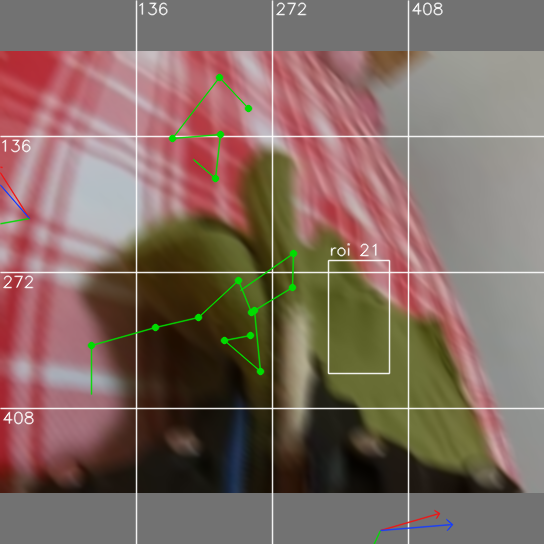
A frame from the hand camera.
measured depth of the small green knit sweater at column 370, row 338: 28.5 centimeters
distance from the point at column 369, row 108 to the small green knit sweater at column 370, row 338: 162.0 centimeters
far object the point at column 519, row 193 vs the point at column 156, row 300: the point at column 519, row 193
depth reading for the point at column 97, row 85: 18.9 centimeters
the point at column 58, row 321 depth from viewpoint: 12.3 centimeters
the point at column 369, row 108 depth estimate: 163.6 centimeters
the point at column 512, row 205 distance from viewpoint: 145.7 centimeters
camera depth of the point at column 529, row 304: 131.0 centimeters
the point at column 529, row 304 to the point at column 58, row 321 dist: 163.6 centimeters
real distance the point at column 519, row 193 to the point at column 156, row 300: 177.8 centimeters
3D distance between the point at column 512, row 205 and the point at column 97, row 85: 173.5 centimeters
